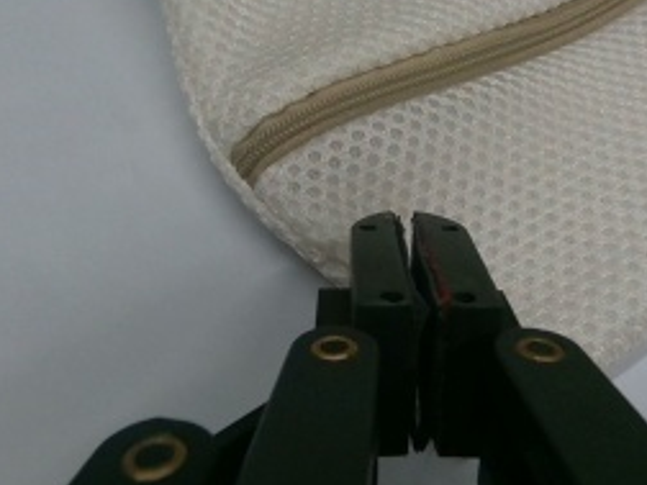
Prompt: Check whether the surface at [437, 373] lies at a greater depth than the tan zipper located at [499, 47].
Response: no

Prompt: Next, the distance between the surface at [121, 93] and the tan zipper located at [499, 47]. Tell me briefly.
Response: My estimate is 10.8cm.

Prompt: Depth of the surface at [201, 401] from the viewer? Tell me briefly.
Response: Approximately 12.2cm.

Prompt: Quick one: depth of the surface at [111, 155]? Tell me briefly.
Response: Maybe 14.5cm.

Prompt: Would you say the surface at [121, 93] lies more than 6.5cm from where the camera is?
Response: yes

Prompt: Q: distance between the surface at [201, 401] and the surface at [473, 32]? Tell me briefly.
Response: Straight line: 12.4cm.

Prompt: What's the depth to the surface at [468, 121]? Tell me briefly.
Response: Roughly 14.7cm.

